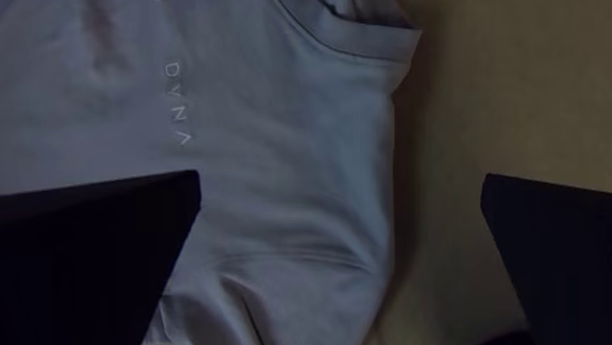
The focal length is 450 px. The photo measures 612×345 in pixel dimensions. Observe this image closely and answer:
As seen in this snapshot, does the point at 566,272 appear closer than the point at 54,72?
Yes

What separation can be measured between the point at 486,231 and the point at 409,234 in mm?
48

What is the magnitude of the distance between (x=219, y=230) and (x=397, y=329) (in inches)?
5.32

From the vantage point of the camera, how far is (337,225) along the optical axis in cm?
27.6

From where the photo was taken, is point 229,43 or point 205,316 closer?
point 229,43

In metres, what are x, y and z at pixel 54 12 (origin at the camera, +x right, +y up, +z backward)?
(-0.204, 0.114, -0.300)

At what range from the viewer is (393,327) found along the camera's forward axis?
288 mm

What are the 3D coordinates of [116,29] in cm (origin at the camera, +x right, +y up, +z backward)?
(-13.8, 9.6, -29.1)

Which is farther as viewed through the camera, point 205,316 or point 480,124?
point 205,316

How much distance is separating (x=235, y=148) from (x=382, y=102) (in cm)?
10.0

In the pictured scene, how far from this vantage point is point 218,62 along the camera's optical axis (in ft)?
0.914

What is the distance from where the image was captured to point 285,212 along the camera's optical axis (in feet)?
0.939

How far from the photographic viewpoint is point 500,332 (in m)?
0.273

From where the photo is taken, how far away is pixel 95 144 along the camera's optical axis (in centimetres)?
31.2

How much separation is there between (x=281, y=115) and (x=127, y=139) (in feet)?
0.385

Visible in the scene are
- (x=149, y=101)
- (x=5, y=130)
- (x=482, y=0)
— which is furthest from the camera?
(x=5, y=130)

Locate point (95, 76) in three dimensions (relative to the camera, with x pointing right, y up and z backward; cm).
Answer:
(-15.7, 6.4, -30.2)

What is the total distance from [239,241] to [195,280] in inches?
1.93

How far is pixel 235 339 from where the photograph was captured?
1.005ft

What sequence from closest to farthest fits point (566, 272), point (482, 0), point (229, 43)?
point (566, 272) → point (482, 0) → point (229, 43)

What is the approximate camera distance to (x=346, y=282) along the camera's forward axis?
0.918 feet

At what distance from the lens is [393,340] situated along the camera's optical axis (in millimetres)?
290

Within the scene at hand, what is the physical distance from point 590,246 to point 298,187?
0.223 m
